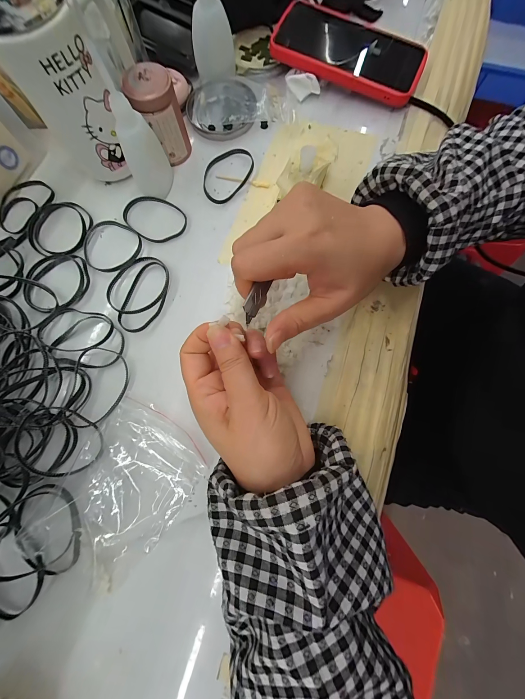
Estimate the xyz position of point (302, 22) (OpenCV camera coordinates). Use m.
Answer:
(0.063, -0.509, 0.397)

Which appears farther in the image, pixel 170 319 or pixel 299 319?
pixel 170 319

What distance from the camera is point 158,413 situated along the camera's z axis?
21.9cm

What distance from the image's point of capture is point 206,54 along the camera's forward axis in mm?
281

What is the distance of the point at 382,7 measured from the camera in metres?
0.324

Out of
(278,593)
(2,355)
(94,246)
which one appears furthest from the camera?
(94,246)

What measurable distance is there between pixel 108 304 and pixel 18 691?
0.296m

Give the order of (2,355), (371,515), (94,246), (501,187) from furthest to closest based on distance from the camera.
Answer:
1. (94,246)
2. (2,355)
3. (501,187)
4. (371,515)

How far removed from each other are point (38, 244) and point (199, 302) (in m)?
0.181

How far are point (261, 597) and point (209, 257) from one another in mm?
262

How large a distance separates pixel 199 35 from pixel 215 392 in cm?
37.8

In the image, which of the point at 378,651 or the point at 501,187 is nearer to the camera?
the point at 378,651

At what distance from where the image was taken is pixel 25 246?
26.5cm

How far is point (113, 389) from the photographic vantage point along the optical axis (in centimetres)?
23.0

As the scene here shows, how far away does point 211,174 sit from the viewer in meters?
0.281

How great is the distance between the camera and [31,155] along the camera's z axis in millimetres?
294

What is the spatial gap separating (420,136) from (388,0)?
8.49 inches

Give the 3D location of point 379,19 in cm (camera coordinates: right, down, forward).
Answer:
(15.0, -42.4, 32.8)

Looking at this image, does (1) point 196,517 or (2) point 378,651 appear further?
(1) point 196,517

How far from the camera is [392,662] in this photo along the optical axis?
0.500 ft

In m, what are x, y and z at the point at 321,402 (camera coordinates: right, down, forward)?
(0.051, 0.046, 0.223)

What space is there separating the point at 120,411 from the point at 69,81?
0.862ft

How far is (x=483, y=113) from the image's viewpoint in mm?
775
